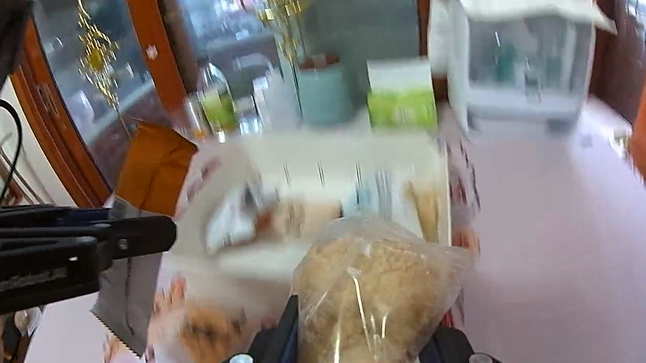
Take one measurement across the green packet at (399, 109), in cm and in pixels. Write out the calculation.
Physical size: about 12.7 cm
Edges: (368, 111), (436, 108)
Apparent size = sqrt((436 - 368)^2 + (111 - 108)^2) = 68 px
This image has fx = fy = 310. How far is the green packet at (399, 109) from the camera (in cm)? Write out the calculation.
Distance from the camera = focal length * physical size / apparent size = 310 * 12.7 / 68 = 57.9 cm
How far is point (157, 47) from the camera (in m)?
0.561
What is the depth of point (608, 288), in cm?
28.6
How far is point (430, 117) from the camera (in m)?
0.545
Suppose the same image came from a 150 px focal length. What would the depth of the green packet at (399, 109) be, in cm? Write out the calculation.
Distance from the camera = focal length * physical size / apparent size = 150 * 12.7 / 68 = 28.0 cm
